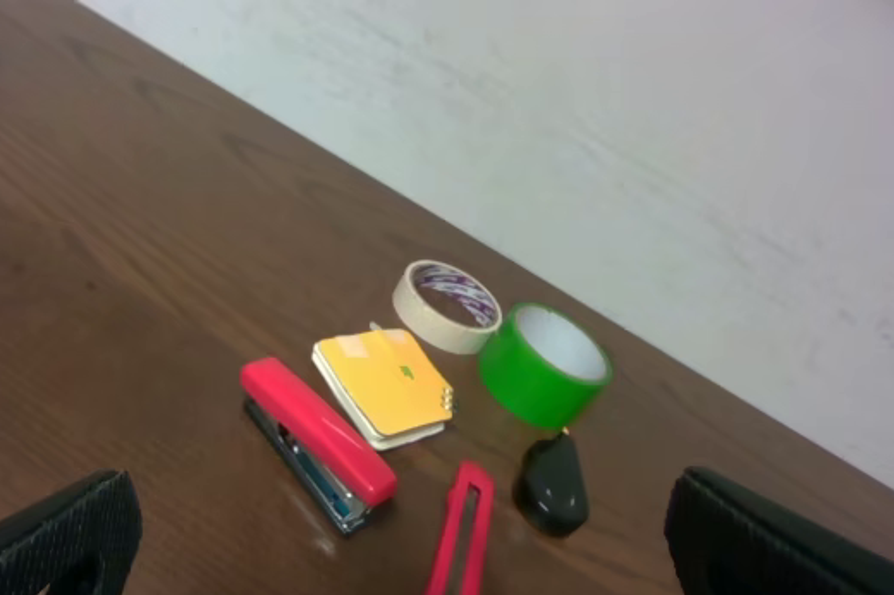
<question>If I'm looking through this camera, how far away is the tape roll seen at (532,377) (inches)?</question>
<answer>15.4 inches</answer>
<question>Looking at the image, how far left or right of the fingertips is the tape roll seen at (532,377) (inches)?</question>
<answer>right 3.6 inches</answer>
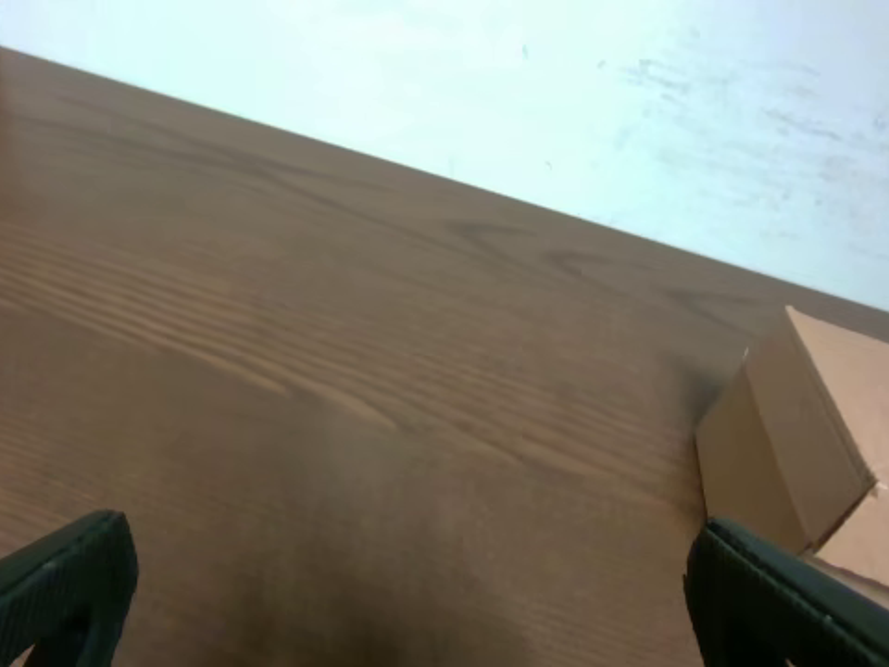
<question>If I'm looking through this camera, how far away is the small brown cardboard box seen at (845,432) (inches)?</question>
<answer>9.3 inches</answer>
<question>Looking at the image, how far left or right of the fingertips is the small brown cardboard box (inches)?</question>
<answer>right 6.9 inches</answer>
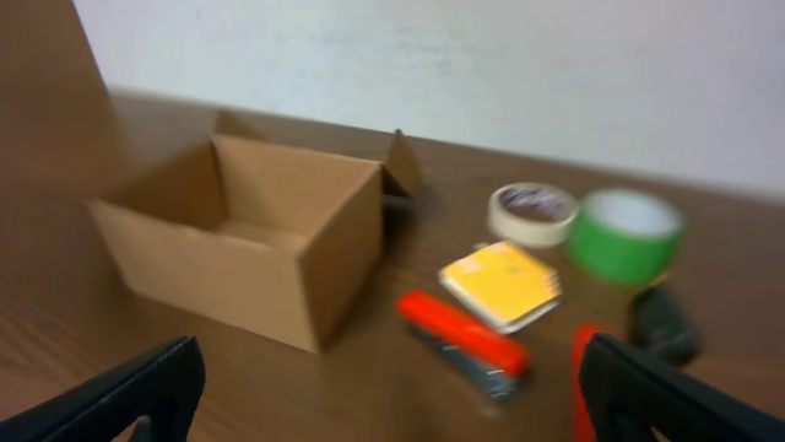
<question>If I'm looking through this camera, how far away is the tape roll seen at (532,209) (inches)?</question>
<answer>18.4 inches</answer>
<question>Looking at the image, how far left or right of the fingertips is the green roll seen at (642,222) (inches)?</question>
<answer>right 9.7 inches</answer>
